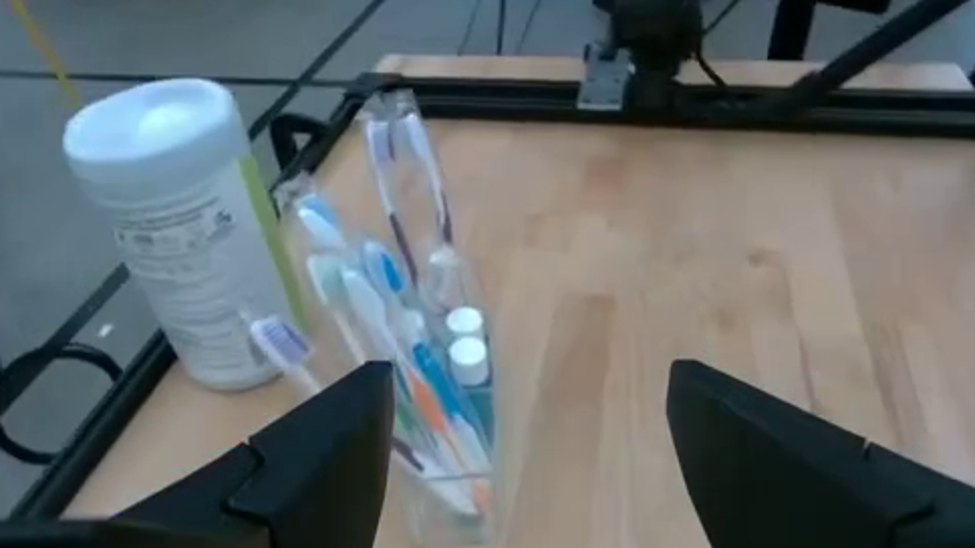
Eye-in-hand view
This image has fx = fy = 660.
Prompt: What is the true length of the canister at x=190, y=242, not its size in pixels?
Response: 229 millimeters

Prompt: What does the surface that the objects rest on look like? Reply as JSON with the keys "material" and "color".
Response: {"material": "wood", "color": "light brown"}

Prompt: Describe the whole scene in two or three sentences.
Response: A clear container holding toothbrushes and small white-capped bottles stands on a light wooden tabletop, next to a white canister with a green stripe. Two black gripper fingers reach in from the bottom of the view. Black metal rails run along the table's edges, and a grey floor is visible beyond.

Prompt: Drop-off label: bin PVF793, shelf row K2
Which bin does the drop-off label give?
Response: Bin PVF793

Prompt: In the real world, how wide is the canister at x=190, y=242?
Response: 90 millimeters

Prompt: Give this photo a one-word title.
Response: Toothbrushes

